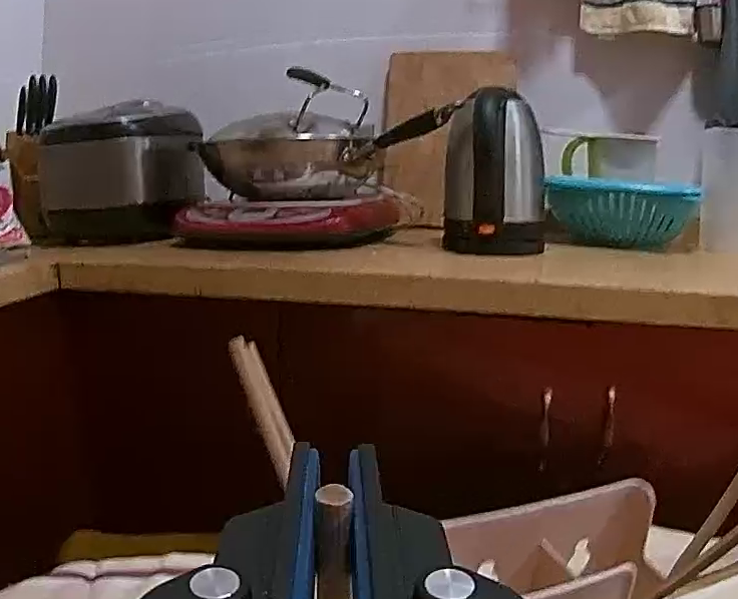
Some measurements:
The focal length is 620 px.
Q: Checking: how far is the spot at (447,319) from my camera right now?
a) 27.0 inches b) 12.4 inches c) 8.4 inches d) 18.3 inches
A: a) 27.0 inches
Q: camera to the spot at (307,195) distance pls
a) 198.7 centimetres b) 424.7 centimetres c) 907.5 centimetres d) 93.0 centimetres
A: d) 93.0 centimetres
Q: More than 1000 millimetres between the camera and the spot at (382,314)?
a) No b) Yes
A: a) No
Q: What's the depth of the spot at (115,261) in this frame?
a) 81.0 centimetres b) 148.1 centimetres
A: a) 81.0 centimetres
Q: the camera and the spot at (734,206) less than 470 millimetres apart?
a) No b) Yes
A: a) No
